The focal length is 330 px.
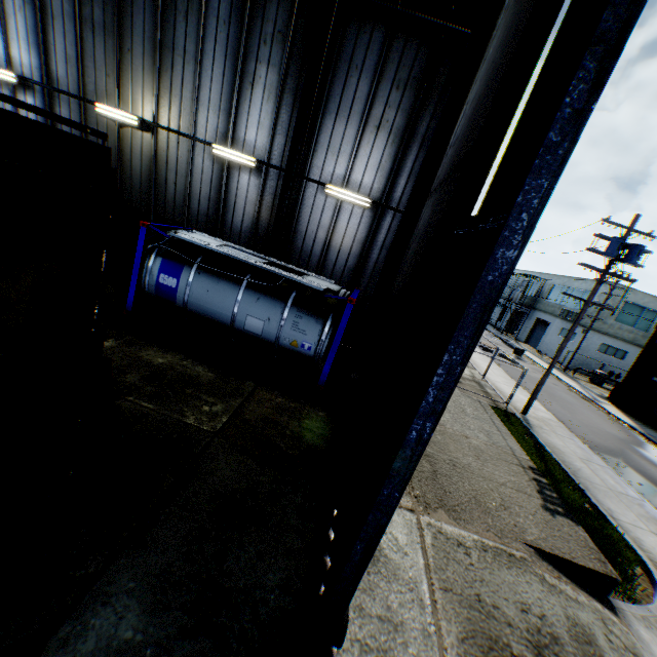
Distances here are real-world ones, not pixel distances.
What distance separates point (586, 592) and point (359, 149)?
41.9 ft

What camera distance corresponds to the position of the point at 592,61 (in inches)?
88.1

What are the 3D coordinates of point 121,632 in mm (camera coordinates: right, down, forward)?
(-2167, 3189, 3441)

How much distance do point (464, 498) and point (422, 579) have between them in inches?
112

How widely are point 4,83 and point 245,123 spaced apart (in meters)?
9.58

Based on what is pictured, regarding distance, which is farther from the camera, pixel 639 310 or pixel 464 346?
pixel 639 310

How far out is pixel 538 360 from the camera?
35094 mm

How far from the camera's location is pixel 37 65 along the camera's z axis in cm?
1180

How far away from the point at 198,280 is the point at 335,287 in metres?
4.27

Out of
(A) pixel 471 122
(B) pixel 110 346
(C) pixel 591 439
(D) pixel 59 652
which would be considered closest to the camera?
(D) pixel 59 652

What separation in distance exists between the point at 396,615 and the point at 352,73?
13080 millimetres

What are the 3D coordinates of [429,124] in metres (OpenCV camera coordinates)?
(3.17, -6.39, 10.30)

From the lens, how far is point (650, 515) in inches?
427

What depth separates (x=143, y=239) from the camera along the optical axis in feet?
33.0

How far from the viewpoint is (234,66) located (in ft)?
34.9

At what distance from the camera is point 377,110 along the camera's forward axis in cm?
1041

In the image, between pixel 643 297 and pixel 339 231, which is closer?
pixel 339 231

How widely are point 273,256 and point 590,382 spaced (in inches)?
1430

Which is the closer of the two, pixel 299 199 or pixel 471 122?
pixel 471 122

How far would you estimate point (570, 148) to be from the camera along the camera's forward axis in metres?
2.37

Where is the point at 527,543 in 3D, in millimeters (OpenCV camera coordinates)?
(4134, 4475, 6836)

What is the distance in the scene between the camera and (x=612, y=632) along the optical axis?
588 cm

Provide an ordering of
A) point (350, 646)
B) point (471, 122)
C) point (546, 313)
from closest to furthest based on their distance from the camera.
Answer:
point (350, 646) → point (471, 122) → point (546, 313)
